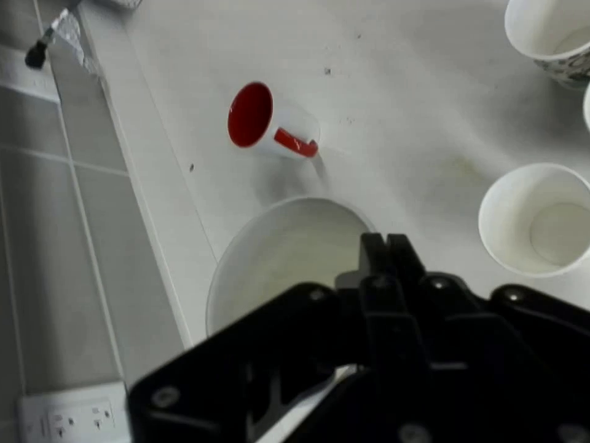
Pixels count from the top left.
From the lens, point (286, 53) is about 72.0 cm away.
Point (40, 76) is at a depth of 79.9 cm.
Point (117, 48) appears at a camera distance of 101.5 cm.
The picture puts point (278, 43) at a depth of 73.6 cm.
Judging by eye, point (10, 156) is 65.3 cm from the camera.
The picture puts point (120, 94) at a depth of 91.2 cm.
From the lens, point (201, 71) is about 87.2 cm away.
